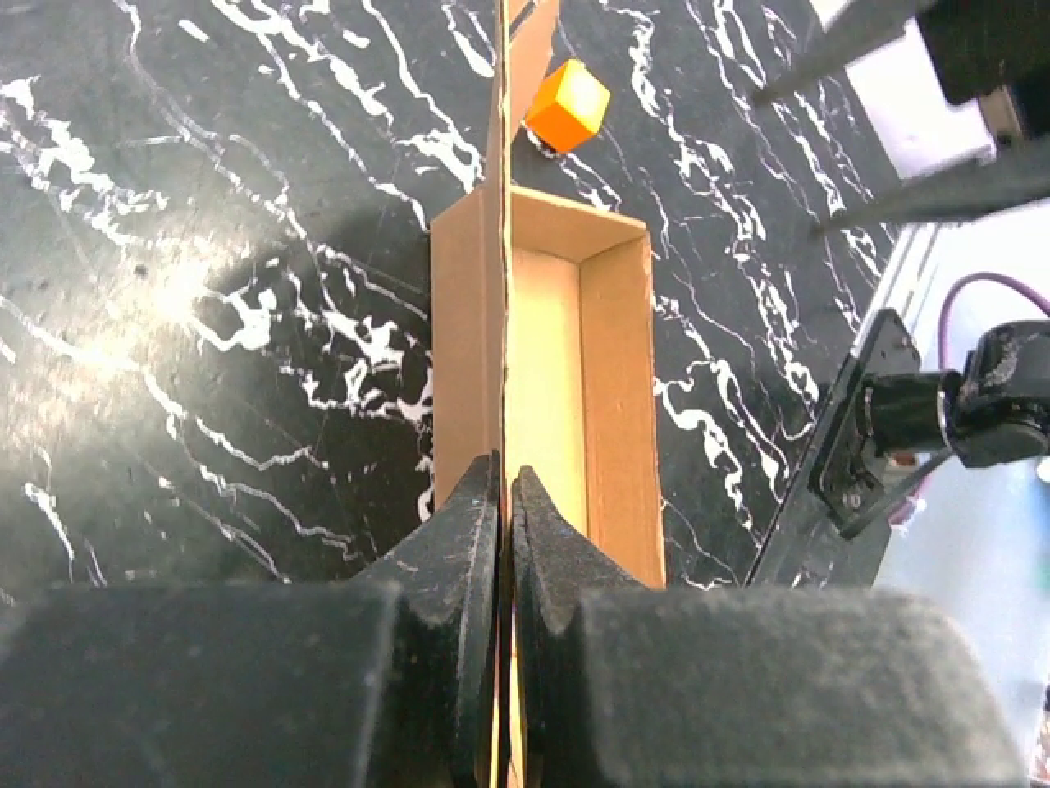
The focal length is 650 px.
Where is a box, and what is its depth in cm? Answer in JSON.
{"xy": [542, 286], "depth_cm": 33.0}
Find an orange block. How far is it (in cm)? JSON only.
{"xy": [570, 105], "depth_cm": 31.9}
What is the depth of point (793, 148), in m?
0.49
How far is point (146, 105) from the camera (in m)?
0.23
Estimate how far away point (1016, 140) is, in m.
0.23
